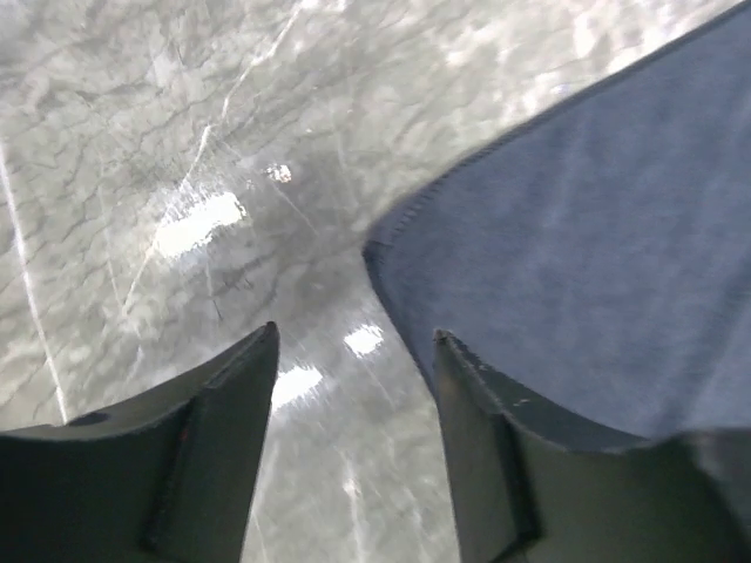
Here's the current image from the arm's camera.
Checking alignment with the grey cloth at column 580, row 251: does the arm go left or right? right
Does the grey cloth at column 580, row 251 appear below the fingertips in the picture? no
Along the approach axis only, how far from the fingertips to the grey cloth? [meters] around 0.097 m
